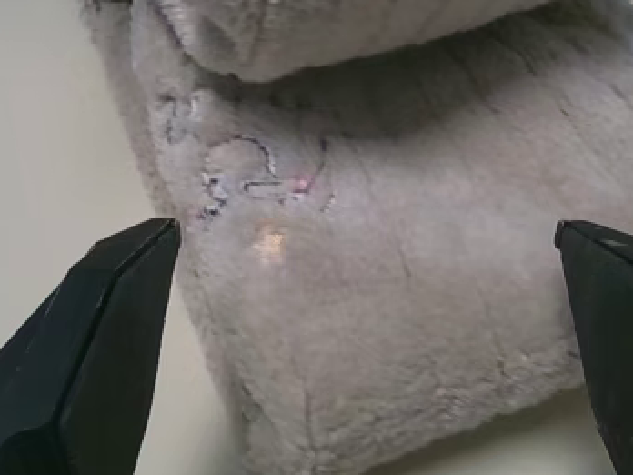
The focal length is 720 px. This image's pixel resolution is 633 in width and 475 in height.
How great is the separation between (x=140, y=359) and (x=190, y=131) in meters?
0.078

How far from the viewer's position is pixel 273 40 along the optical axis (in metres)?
0.146

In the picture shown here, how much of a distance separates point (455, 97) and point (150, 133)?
8.4 centimetres

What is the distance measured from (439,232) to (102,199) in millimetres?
90

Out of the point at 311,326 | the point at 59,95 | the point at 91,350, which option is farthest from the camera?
the point at 59,95

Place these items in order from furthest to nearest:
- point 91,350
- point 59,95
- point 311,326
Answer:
1. point 59,95
2. point 311,326
3. point 91,350

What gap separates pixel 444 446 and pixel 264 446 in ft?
0.135

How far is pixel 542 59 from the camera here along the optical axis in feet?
0.586

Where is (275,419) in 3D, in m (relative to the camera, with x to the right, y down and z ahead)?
(-0.008, 0.036, 0.143)

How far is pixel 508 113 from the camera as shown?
0.565 feet

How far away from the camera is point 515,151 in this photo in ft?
0.547

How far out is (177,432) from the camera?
0.158 m

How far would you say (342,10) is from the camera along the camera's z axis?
5.66 inches

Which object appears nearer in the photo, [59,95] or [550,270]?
[550,270]

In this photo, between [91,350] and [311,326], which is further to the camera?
[311,326]

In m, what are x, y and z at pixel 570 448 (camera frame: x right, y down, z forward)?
(0.057, 0.047, 0.165)

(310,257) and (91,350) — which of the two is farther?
(310,257)

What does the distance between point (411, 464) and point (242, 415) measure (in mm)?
38

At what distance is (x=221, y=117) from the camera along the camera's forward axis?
169 millimetres

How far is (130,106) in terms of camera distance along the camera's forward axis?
0.206 metres

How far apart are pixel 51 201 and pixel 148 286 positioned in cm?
9.0

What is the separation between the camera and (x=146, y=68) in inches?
7.20

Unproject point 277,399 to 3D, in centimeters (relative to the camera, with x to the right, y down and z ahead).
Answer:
(-0.8, 3.1, 14.1)
